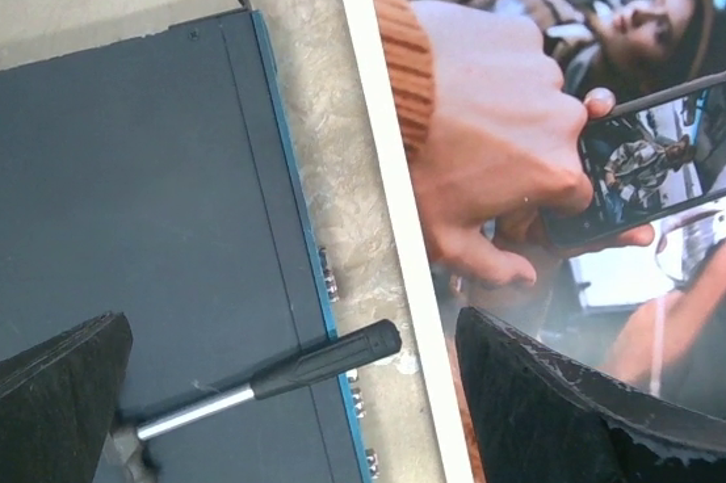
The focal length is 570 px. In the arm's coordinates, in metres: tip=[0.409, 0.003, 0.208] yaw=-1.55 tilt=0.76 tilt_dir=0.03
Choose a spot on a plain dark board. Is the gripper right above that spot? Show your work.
Plain dark board: at (45, 193)
Spot straight below the gripper: (309, 252)
Error right in the image ≈ -0.135 m
Error up in the image ≈ 0.030 m
Image right, in the arm's axes = (cos(yaw), sin(yaw)) = (cos(-1.55), sin(-1.55)) = (0.021, -1.000)
Image up, in the arm's axes = (-sin(yaw), cos(yaw)) = (1.000, 0.021)
Move = error right * image right + error up * image up = -0.135 * (0.021, -1.000) + 0.030 * (1.000, 0.021) = (0.027, 0.136) m
New position = tip + move = (0.409, 0.003) + (0.027, 0.136) = (0.436, 0.139) m
Distance to move = sqrt(0.027^2 + 0.136^2) = 0.139 m
Lined up (within 0.02 m)? 0.139 >= 0.02, so no
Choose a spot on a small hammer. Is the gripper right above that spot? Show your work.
Small hammer: at (373, 343)
Spot straight below the gripper: (309, 252)
Error right in the image ≈ 0.033 m
Error up in the image ≈ -0.046 m
Image right, in the arm's axes = (cos(yaw), sin(yaw)) = (cos(-1.55), sin(-1.55)) = (0.021, -1.000)
Image up, in the arm's axes = (-sin(yaw), cos(yaw)) = (1.000, 0.021)
Move = error right * image right + error up * image up = 0.033 * (0.021, -1.000) + (-0.046) * (1.000, 0.021) = (-0.045, -0.034) m
New position = tip + move = (0.409, 0.003) + (-0.045, -0.034) = (0.364, -0.031) m
Distance to move = sqrt((-0.045)^2 + (-0.034)^2) = 0.056 m
Lined up (within 0.02 m)? 0.056 >= 0.02, so no
